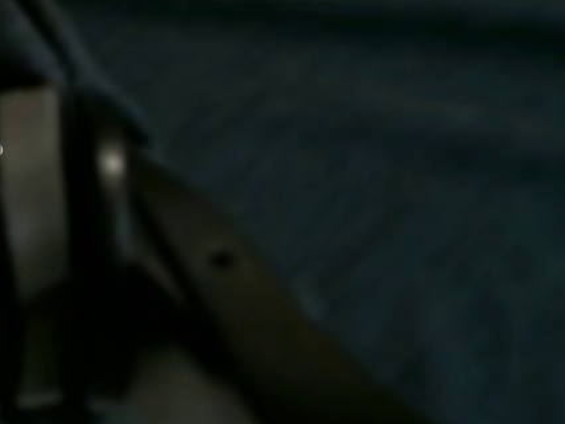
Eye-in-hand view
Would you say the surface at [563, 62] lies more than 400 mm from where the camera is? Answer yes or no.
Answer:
No.
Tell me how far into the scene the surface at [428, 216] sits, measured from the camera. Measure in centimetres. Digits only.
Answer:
18.3
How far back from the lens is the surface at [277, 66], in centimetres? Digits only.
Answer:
18.0
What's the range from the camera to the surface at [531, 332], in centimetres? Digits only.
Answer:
18.7
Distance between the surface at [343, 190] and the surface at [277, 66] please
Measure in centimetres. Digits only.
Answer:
3.3
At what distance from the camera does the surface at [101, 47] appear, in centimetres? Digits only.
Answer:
16.9
